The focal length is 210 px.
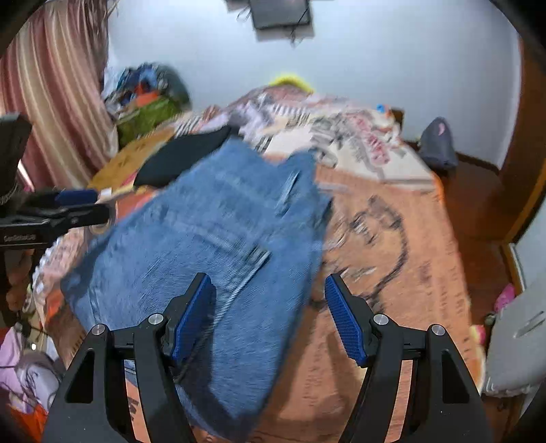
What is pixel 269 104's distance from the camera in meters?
0.661

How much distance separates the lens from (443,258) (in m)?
0.227

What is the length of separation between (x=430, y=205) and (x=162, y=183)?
1.807ft

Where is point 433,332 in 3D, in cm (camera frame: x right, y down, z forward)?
(6.7, 4.2, 5.7)

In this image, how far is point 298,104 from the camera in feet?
2.131

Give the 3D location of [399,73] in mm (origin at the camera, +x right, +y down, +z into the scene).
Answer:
(934, -1094, 964)

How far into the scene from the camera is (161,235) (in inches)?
5.58

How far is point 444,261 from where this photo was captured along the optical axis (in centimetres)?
22.3

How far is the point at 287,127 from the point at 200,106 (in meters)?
1.431

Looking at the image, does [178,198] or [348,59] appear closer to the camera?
[178,198]

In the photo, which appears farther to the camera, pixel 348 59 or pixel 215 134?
pixel 348 59

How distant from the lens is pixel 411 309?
190mm

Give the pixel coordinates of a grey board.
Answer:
[512,341]

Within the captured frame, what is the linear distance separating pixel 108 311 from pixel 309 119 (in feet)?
2.107

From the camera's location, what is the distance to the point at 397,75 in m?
0.983

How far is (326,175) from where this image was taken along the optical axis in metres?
0.355

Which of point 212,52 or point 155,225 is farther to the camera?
point 212,52

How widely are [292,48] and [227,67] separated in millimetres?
530
